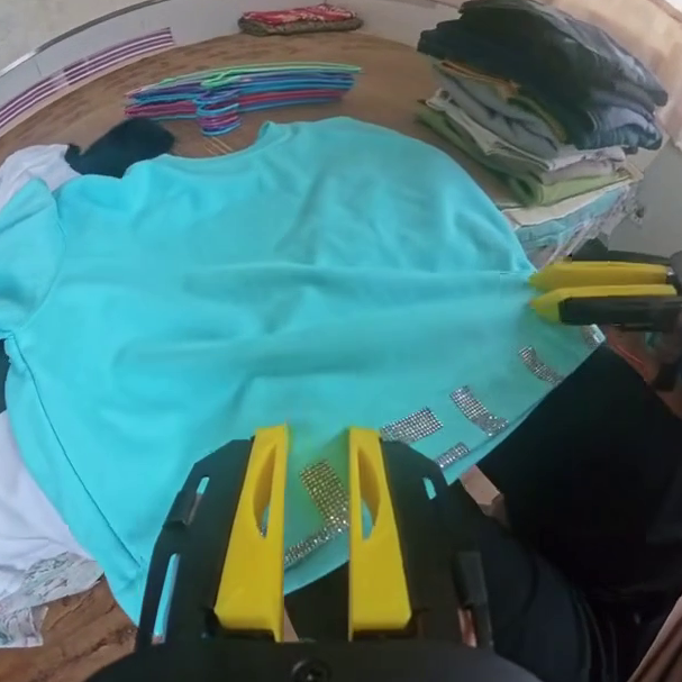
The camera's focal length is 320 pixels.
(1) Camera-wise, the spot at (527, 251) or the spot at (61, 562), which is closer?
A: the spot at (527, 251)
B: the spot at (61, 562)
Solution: B: the spot at (61, 562)
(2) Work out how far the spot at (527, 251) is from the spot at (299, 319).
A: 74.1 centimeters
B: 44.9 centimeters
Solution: B: 44.9 centimeters
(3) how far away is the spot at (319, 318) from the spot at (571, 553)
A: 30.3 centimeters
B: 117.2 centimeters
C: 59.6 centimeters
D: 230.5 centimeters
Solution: A: 30.3 centimeters
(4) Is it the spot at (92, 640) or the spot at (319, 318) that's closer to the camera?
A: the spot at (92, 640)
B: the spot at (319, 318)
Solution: B: the spot at (319, 318)
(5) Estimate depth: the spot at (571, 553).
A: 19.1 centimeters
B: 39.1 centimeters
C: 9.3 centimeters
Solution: A: 19.1 centimeters
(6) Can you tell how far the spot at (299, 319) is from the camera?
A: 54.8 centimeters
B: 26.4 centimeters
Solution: B: 26.4 centimeters
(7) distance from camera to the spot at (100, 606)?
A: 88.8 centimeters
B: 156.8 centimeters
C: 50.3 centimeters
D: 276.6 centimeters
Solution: C: 50.3 centimeters
